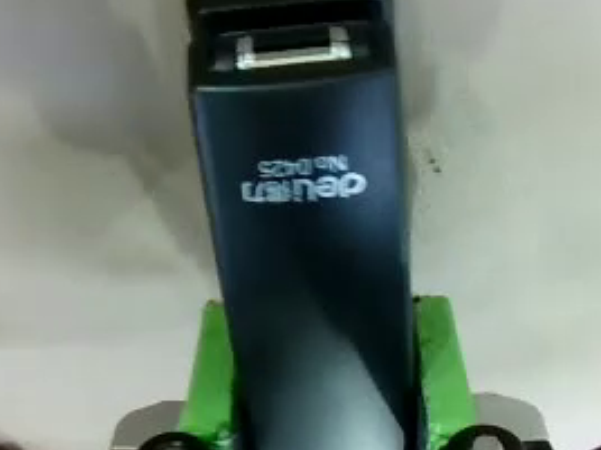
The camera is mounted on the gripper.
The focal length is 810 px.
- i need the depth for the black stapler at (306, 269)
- ~110 mm
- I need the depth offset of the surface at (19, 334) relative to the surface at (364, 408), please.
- ~55 mm
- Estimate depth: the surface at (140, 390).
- ~192 mm
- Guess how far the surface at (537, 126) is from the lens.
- ~145 mm
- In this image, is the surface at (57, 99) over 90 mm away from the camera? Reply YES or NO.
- YES
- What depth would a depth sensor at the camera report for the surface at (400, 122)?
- ~104 mm
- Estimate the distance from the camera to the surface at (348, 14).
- ~111 mm
